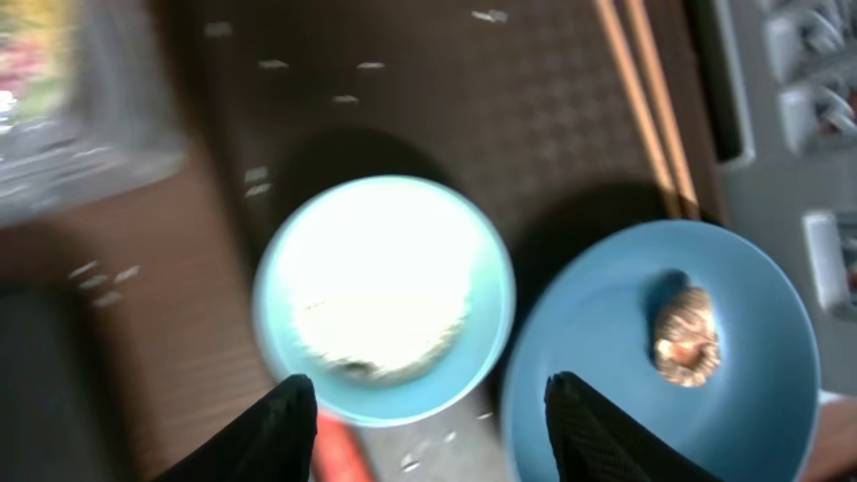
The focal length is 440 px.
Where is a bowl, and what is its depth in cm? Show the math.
Location: (388, 233)
Edges: (278, 229), (493, 365)
Apparent span = √((493 - 278)² + (365 - 229)²) = 254 px
Physical span ≈ 12.2 cm
Distance from the camera = focal length × physical span / apparent span = 440 × 12.2 / 254 = 21.1 cm
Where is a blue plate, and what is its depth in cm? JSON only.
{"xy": [737, 422], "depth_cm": 27.9}
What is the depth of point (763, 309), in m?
0.26
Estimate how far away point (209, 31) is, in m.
0.23
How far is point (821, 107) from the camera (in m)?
0.23
